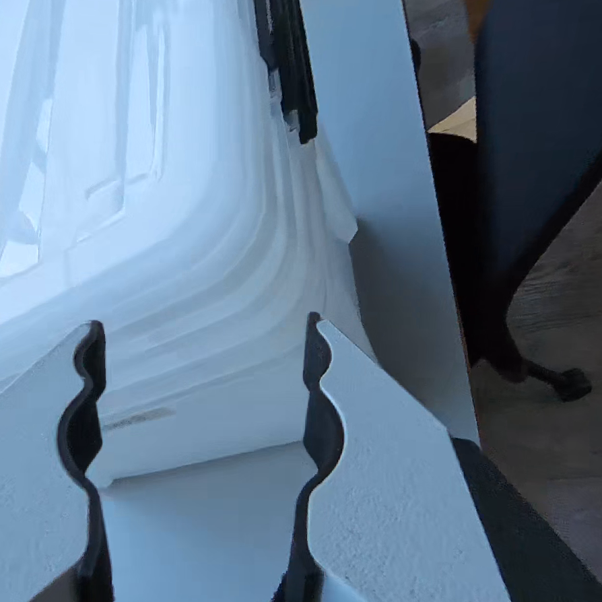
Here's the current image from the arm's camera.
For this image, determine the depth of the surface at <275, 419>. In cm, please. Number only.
49.9

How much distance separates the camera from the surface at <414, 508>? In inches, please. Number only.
3.1

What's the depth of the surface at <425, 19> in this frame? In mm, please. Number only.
1921

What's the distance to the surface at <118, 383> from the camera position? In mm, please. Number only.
315

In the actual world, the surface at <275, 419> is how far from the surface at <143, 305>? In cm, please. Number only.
28.1

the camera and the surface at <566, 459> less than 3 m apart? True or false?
True

